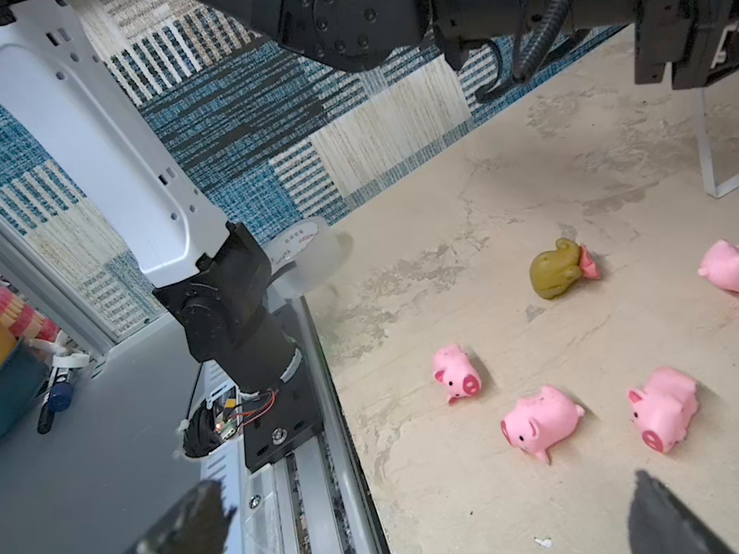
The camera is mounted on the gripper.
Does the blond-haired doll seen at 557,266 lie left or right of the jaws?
Easy: right.
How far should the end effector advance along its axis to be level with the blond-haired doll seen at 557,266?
Looks like 27.0 cm.
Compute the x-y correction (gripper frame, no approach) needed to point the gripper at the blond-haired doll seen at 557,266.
The gripper should go 10.8 cm to the right and 10.2 cm down.
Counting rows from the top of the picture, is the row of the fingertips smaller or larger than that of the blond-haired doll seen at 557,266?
The row number is larger for the fingertips.
